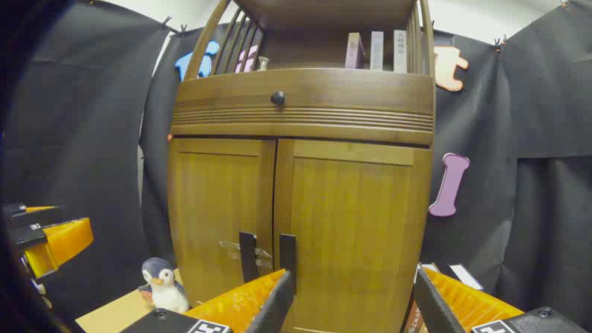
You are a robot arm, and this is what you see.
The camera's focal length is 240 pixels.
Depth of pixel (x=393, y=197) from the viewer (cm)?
38.5

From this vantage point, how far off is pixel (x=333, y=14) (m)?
0.709

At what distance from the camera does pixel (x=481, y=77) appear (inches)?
32.2

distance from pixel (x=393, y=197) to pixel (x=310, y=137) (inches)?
7.6

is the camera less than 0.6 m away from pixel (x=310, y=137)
Yes

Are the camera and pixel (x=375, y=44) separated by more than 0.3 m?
Yes

